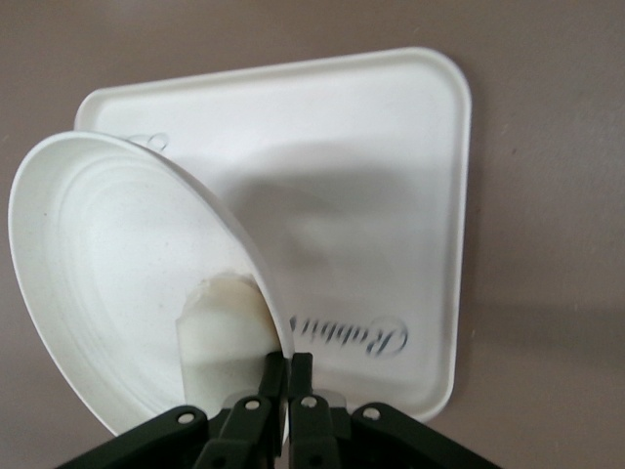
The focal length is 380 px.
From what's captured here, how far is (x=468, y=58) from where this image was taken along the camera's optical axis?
0.667ft

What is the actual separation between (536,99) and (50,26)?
15.25 inches

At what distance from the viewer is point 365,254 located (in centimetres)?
24.1

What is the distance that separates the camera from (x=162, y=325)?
21.9 centimetres

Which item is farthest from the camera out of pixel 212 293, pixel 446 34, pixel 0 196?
pixel 0 196

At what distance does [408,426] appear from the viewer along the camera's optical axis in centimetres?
10.3

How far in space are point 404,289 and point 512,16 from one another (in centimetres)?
15.9

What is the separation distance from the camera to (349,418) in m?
0.114

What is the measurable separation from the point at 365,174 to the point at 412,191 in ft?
0.100

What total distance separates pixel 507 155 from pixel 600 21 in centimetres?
7.1

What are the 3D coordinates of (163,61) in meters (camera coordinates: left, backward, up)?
(0.115, -0.284, 0.133)

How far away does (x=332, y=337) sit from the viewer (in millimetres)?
260

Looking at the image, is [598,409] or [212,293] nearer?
[212,293]

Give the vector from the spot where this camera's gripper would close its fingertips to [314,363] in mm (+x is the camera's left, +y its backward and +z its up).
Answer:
(-11, -104, -31)

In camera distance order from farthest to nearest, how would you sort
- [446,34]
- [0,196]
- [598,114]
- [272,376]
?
1. [0,196]
2. [446,34]
3. [598,114]
4. [272,376]

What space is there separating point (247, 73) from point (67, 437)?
433mm

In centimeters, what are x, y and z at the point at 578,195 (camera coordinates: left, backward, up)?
(-13.6, -19.3, 2.1)

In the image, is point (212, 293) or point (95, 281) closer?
point (212, 293)

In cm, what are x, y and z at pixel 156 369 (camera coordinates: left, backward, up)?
(9.5, -22.6, -8.0)

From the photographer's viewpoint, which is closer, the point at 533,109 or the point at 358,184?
the point at 533,109

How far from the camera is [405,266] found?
23.2 centimetres

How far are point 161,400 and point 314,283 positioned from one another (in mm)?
119

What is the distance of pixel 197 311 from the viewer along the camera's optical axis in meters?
0.157

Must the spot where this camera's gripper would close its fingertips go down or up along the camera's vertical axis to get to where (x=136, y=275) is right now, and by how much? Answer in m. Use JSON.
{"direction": "up", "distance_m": 0.038}

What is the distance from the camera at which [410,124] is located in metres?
0.218

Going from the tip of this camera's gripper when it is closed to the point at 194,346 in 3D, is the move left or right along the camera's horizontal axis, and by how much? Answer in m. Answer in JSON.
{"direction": "left", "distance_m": 0.038}

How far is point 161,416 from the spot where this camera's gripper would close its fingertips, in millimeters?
63
